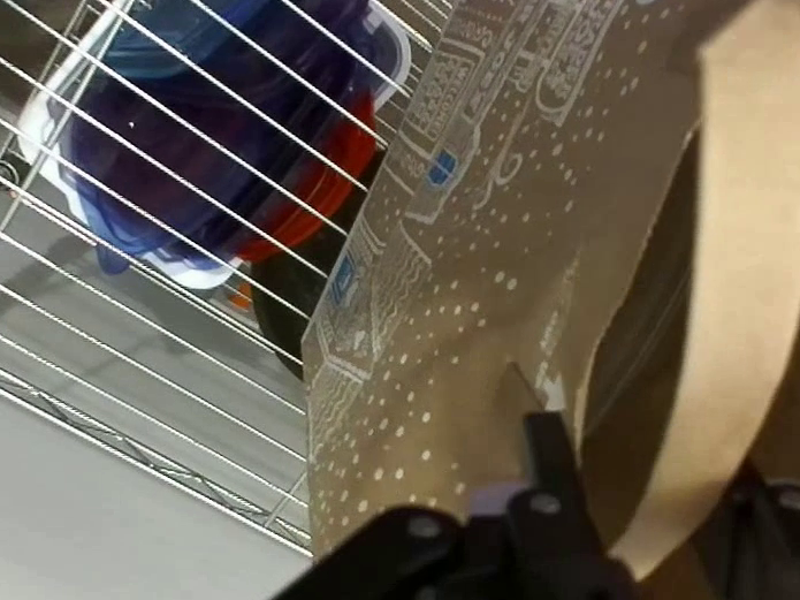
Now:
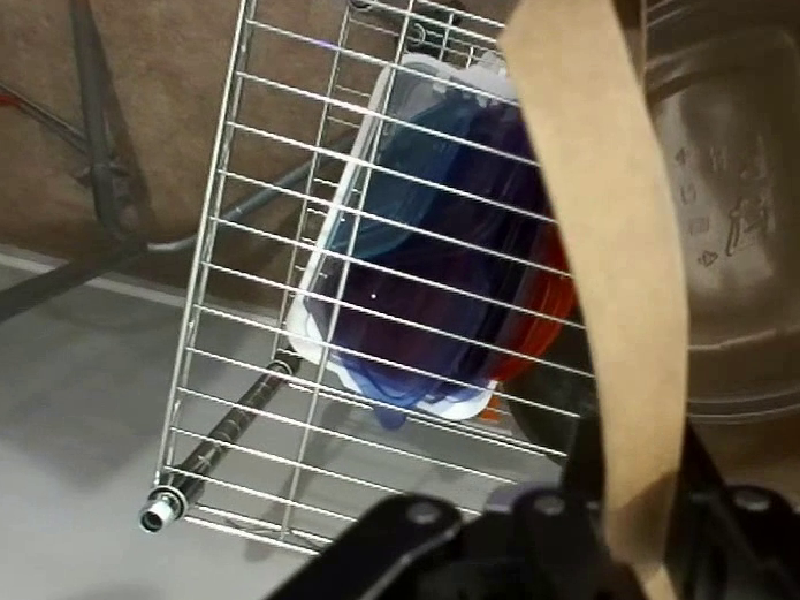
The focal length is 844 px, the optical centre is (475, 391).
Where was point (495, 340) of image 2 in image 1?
[251, 216]
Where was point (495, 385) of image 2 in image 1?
[239, 263]
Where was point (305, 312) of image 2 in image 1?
[46, 115]
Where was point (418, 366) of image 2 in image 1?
[159, 217]
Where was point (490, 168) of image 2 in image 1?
[293, 31]
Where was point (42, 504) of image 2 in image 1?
out of view
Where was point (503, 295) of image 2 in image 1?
[273, 172]
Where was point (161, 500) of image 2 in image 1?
out of view
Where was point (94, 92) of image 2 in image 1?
out of view
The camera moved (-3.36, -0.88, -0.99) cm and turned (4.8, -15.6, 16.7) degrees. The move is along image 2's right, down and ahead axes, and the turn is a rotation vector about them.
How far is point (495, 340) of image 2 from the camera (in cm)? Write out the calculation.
Same point in image 1: (251, 216)
Lens distortion: small
With the camera's turn undone = (251, 216) rotated by (-4.8, 15.6, -16.7) degrees = (456, 329)
Parallax in x = 456 − 495 = -39 px
Pixels from centre = 456 − 475 = -19 px
Depth = (focal length × move right − pixels from centre × move ahead) ÷ parallax = (844 × (-3.36) − (-19) × (-0.99)) ÷ (-39) = (-2835.84 − 18.81) ÷ (-39) = -2854.65 ÷ (-39) = 73.2 cm
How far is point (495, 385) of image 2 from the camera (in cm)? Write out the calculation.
Same point in image 1: (239, 263)
Lens distortion: small
With the camera's turn undone = (239, 263) rotated by (-4.8, 15.6, -16.7) degrees = (457, 375)
Parallax in x = 457 − 495 = -38 px
Pixels from centre = 457 − 475 = -18 px
Depth = (focal length × move right − pixels from centre × move ahead) ÷ parallax = (844 × (-3.36) − (-18) × (-0.99)) ÷ (-38) = (-2835.84 − 17.82) ÷ (-38) = -2853.66 ÷ (-38) = 75.1 cm
